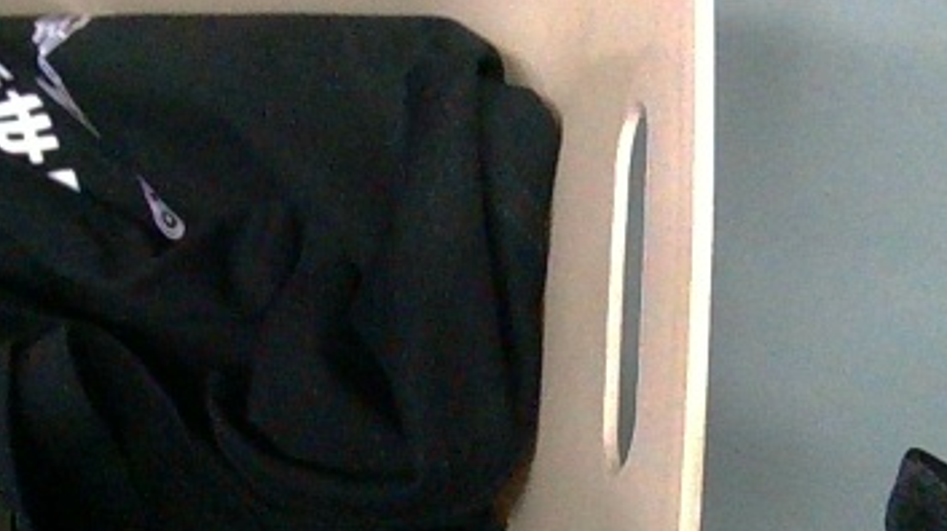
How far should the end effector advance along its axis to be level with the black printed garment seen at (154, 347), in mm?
214
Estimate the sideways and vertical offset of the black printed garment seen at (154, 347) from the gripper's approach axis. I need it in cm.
7.0 to the left and 13.5 down
